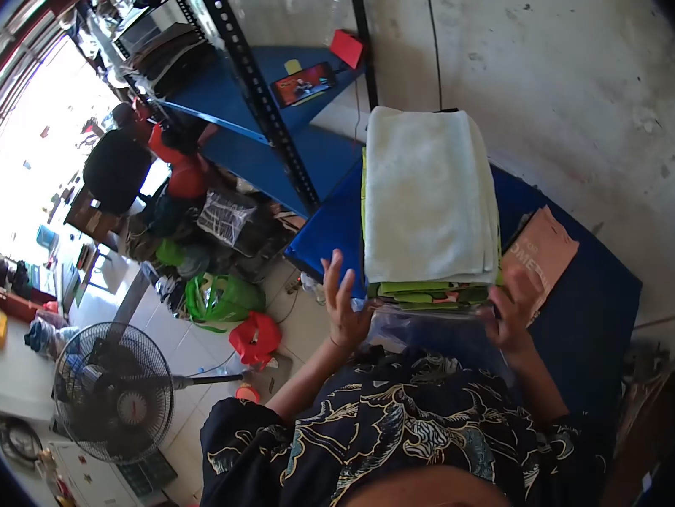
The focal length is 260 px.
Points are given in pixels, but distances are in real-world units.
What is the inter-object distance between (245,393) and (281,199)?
1.050 meters

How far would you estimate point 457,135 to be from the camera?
0.327 meters

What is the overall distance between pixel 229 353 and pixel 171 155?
4.103 feet

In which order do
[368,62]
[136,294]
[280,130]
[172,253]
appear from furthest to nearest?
[136,294]
[172,253]
[368,62]
[280,130]

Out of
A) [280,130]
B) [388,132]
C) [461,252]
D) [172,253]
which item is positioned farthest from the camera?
[172,253]

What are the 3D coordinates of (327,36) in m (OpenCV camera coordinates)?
(-0.030, -0.674, 0.598)

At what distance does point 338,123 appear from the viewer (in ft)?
3.135

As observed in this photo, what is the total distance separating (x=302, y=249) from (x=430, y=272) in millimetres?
490

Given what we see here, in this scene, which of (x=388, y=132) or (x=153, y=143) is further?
(x=153, y=143)

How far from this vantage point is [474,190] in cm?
30.7

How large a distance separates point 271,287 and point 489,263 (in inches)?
53.39

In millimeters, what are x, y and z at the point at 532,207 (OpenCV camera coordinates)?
(666, -149, 687)

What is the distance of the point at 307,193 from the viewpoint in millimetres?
746

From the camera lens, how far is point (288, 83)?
0.517m

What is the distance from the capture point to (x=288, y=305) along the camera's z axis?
1.460 m

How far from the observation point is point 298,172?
2.158ft

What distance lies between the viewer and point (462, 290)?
317 mm

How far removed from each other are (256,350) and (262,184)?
34.70 inches

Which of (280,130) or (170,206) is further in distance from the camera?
(170,206)

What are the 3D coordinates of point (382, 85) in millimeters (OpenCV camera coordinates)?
(141, -514, 667)

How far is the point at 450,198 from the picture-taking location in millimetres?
317

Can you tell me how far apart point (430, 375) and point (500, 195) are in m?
0.720

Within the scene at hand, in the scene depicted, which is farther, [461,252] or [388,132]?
[388,132]
